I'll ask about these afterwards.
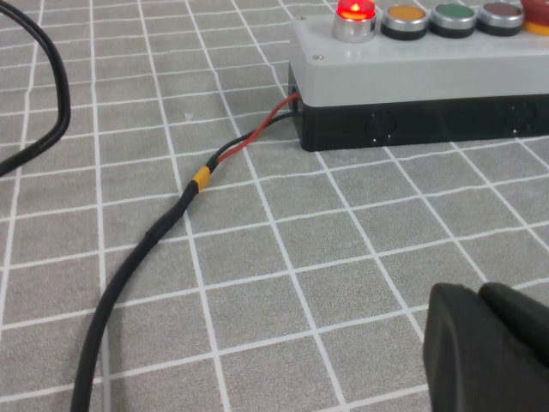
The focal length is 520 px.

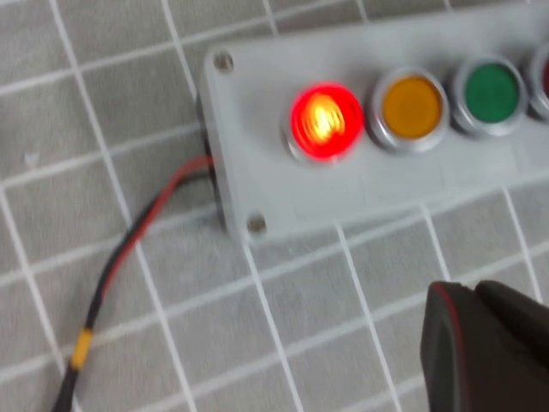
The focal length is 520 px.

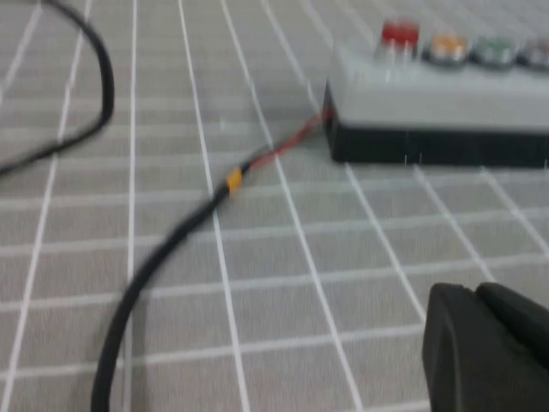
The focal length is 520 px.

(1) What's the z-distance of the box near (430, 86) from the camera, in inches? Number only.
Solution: 12.8
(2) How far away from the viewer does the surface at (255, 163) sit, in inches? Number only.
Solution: 14.0
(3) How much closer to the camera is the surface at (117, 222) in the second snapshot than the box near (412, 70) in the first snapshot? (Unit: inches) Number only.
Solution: 3.4
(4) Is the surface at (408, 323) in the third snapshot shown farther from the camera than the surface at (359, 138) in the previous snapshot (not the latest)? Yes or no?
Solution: yes
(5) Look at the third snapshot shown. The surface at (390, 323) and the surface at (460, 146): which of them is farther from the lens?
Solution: surface at (460, 146)
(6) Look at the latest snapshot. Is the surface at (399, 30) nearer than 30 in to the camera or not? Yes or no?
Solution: yes
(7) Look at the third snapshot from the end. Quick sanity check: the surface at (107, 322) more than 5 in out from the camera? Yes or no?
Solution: yes
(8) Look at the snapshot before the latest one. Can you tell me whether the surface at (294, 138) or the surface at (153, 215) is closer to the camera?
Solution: surface at (294, 138)
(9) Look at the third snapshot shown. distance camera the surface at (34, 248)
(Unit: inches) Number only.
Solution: 11.3
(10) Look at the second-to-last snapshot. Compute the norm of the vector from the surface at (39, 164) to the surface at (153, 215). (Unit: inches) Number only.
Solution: 2.2
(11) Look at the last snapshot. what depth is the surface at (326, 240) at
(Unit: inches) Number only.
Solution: 12.0
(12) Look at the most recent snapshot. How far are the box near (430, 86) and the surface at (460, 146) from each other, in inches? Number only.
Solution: 2.2
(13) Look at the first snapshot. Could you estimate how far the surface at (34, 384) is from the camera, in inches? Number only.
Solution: 9.1
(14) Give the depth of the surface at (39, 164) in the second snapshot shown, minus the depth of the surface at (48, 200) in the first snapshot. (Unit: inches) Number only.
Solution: -3.3
